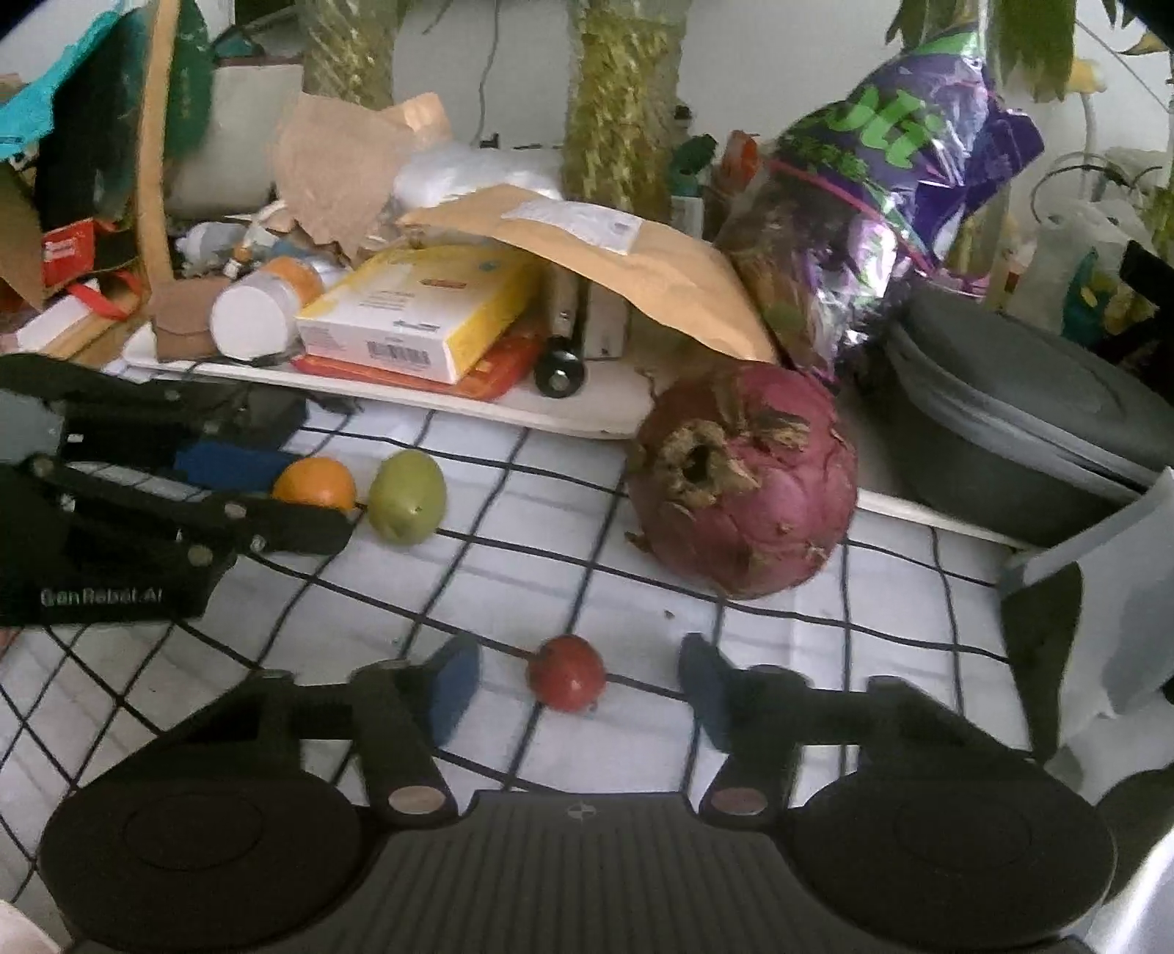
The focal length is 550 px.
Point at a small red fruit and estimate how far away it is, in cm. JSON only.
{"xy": [567, 672], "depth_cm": 14.6}
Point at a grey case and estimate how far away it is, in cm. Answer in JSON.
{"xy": [1013, 412], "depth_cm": 15.0}
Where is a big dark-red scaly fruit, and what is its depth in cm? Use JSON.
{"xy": [742, 485], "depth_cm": 14.0}
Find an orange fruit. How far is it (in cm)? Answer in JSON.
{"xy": [316, 481], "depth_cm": 17.5}
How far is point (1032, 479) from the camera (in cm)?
15.2
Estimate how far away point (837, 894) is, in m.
0.04
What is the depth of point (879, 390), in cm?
21.6
